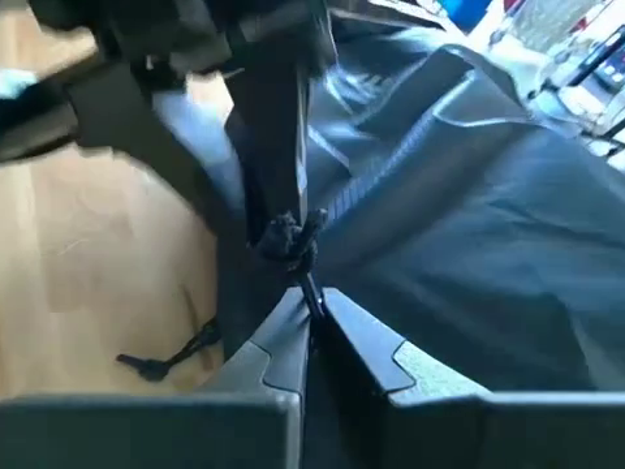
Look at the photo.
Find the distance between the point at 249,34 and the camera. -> approx. 104 mm
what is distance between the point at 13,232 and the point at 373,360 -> approx. 188 mm
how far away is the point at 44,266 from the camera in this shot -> approx. 181 mm
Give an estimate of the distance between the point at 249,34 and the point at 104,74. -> approx. 40 mm
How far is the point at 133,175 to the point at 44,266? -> approx. 75 mm
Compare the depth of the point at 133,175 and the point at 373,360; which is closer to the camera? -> the point at 373,360
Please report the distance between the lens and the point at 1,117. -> approx. 115 mm
